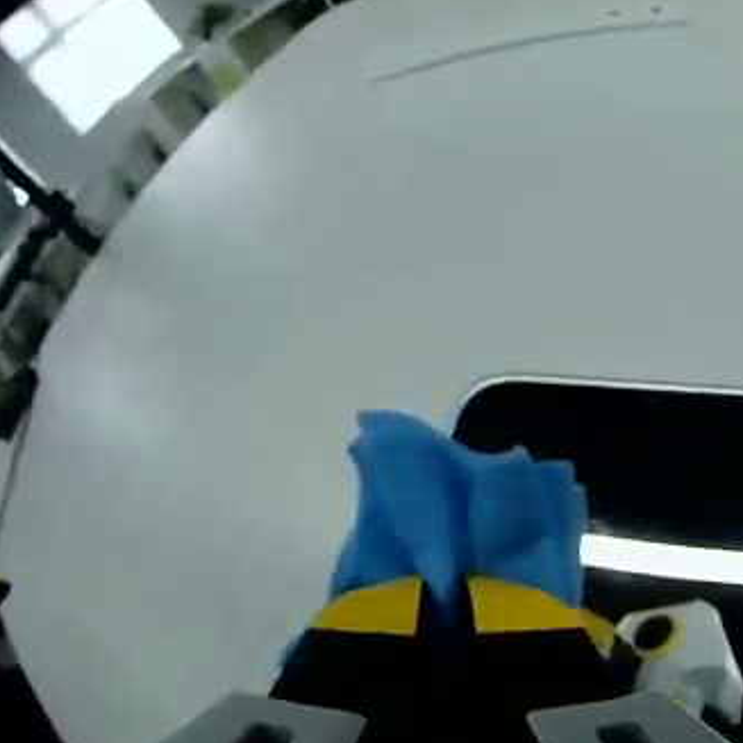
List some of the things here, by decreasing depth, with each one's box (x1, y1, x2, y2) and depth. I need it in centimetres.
office chair: [145, 59, 218, 166]; 371.1 cm
green potted plant: [191, 2, 239, 41]; 284.1 cm

